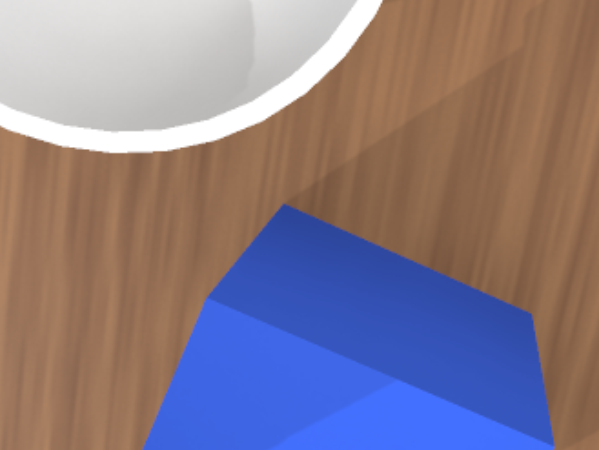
**Of the spot at pixel [328, 8] and the spot at pixel [135, 206], which is a longer way from the camera?**
Comparing the spot at pixel [135, 206] and the spot at pixel [328, 8], the more distant object is the spot at pixel [135, 206].

**What's the length of the vector from the spot at pixel [135, 206] to the spot at pixel [328, 8]?**
The spot at pixel [328, 8] lies at a distance from the spot at pixel [135, 206] of about 53mm.

**Give me the depth of the spot at pixel [84, 223].**
The z-distance from the camera to the spot at pixel [84, 223] is 168mm.

**The spot at pixel [366, 257] is how far from the spot at pixel [501, 59]?**
The distance from the spot at pixel [501, 59] to the spot at pixel [366, 257] is 39mm.

**From this vantage point, how far off is the spot at pixel [366, 257]?**
The distance from the camera to the spot at pixel [366, 257] comes out to 151mm.

**What's the camera depth reading for the spot at pixel [501, 59]?**
The estimated depth of the spot at pixel [501, 59] from the camera is 147mm.

